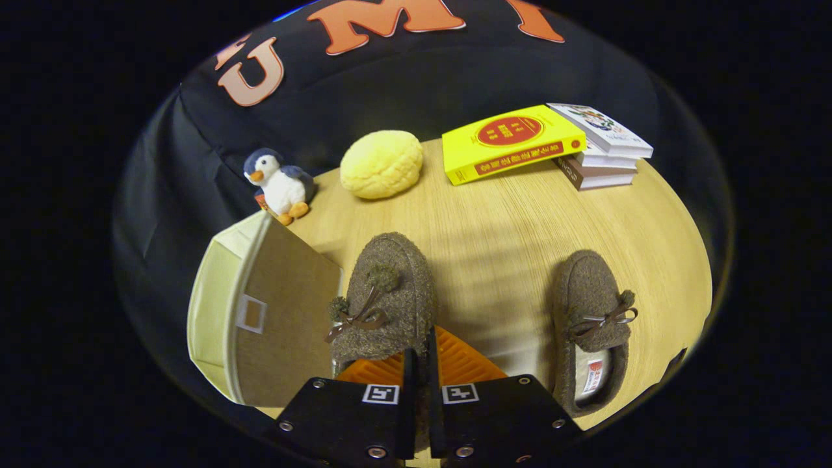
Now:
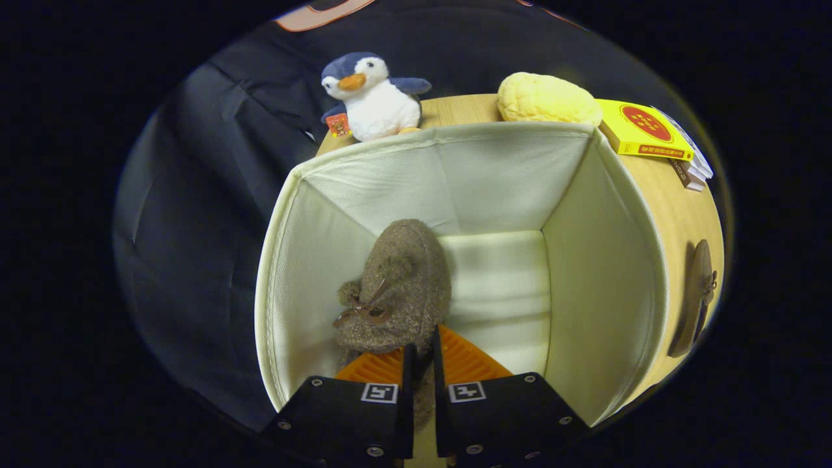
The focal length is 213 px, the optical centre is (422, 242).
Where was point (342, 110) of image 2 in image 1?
[261, 192]
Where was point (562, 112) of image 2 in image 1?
[365, 170]
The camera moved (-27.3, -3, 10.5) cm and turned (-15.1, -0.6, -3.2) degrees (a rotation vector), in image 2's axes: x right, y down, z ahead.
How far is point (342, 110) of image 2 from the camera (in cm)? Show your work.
Same point in image 1: (261, 192)
Lens distortion: too large to triangulate
Estimated depth ≈ 27.0 cm
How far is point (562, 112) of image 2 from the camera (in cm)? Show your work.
Same point in image 1: (365, 170)
Lens distortion: too large to triangulate
Estimated depth ≈ 18.6 cm
